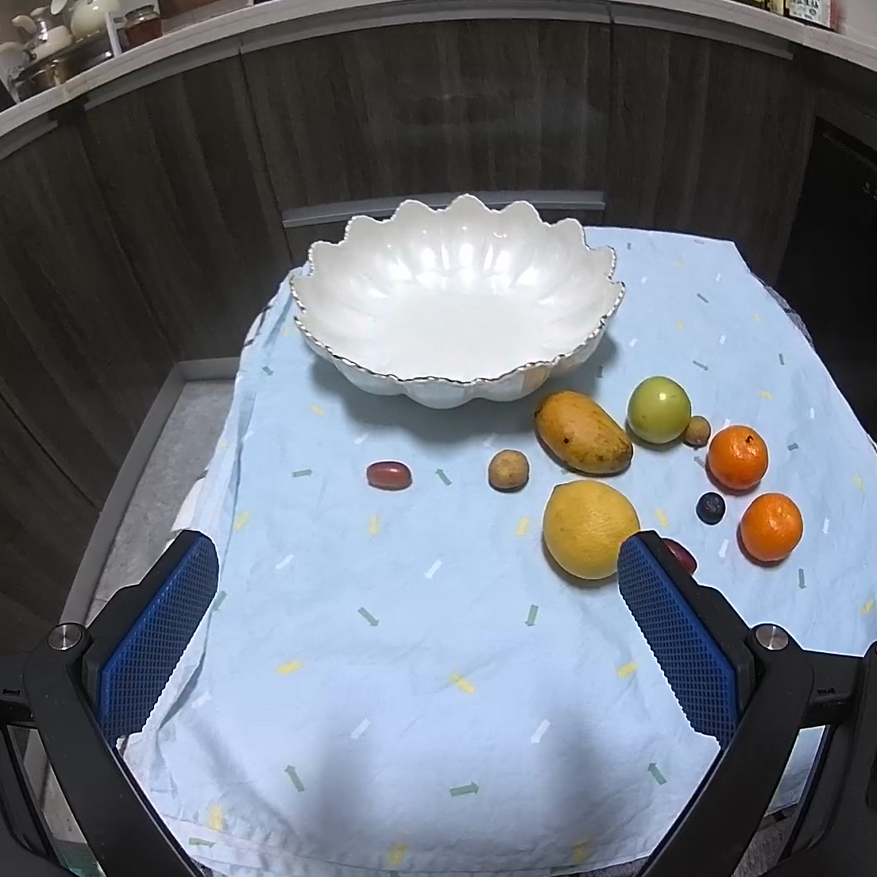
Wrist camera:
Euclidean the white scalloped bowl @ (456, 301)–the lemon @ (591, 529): 28.9 centimetres
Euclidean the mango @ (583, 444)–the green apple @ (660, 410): 6.3 centimetres
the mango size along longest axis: 7.6 centimetres
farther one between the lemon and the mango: The mango
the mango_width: 4.8 centimetres
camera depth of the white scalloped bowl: 47.5 centimetres
